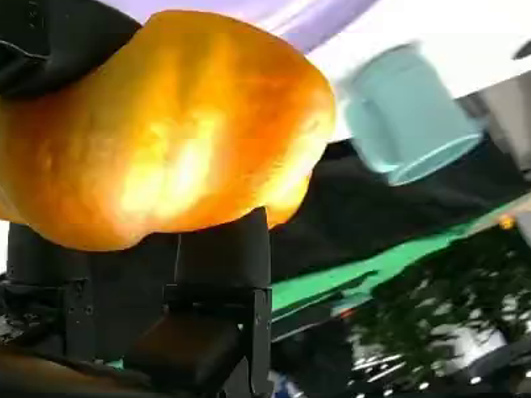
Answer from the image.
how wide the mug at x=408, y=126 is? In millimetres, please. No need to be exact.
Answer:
83 millimetres
